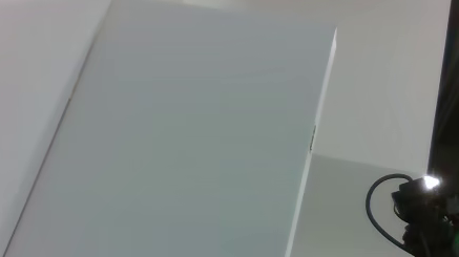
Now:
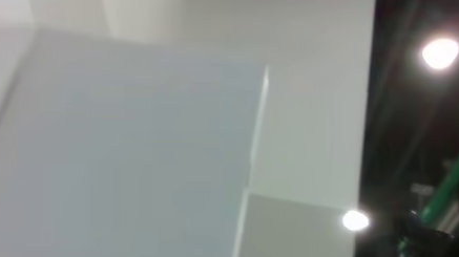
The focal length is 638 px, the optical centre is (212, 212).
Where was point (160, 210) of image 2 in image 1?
[226, 172]
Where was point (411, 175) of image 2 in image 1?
out of view
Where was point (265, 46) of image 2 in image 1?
[338, 4]
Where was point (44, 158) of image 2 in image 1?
[119, 122]
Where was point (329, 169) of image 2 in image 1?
[400, 131]
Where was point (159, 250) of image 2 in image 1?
[224, 210]
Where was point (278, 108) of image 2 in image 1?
[350, 68]
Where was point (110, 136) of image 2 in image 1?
[180, 101]
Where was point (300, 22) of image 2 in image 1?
out of view
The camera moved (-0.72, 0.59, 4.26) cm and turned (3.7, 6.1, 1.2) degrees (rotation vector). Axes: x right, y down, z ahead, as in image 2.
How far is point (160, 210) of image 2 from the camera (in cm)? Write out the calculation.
In image 1: (226, 172)
Lens distortion: small
Corrected for the turn = (226, 172) rotated by (-3.7, -6.1, -1.2) degrees = (158, 214)
Parallax in y = 214 - 210 = 4 px, too small to triangulate
Estimated depth ≈ 90.9 cm
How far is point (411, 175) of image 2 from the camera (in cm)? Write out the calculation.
In image 1: out of view, so can't triangulate
Estimated depth ≈ 468.5 cm
